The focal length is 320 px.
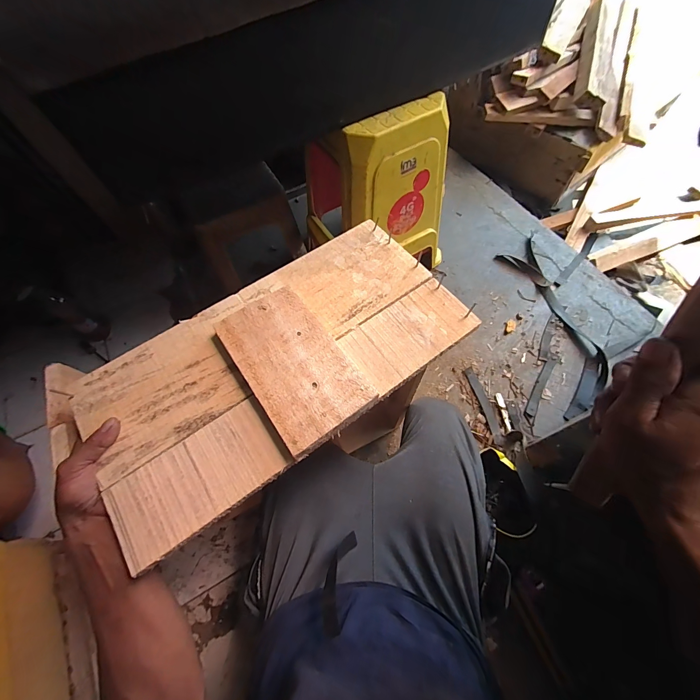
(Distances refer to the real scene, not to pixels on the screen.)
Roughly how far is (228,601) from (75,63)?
0.955 m

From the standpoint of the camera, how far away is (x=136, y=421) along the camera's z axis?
382 mm

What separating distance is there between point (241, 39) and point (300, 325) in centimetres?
62.9

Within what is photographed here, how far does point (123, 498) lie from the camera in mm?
343

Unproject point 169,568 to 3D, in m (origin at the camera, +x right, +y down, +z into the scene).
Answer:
(-0.397, 0.483, 0.712)

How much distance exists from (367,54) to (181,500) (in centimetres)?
93.9

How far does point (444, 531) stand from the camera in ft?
1.665

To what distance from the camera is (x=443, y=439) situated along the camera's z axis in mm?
588

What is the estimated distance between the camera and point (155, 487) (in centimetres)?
34.8

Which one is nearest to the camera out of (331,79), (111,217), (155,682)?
(155,682)

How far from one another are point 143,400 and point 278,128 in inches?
29.94

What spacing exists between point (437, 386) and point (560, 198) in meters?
1.032

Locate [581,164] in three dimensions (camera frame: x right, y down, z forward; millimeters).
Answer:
(836, -669, 1164)

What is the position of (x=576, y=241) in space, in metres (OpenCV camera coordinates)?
(0.836, -0.399, 1.189)

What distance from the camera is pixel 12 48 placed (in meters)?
0.377

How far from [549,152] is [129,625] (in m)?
1.639

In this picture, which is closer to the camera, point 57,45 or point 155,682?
point 155,682

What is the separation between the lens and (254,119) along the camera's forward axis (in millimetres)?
772

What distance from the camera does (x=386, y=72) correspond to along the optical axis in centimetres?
75.3

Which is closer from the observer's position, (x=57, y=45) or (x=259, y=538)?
(x=57, y=45)

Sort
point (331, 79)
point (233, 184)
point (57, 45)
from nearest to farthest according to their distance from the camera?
point (57, 45) < point (331, 79) < point (233, 184)

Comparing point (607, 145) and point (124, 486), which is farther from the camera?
point (607, 145)

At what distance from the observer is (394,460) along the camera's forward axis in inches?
23.55
